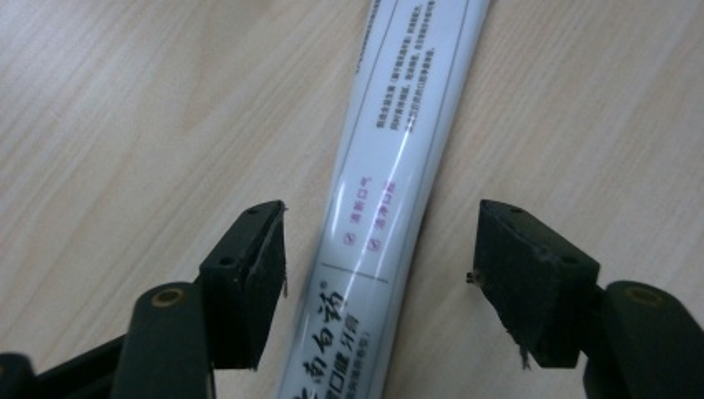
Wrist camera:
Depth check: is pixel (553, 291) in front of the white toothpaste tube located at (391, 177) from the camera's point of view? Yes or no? yes
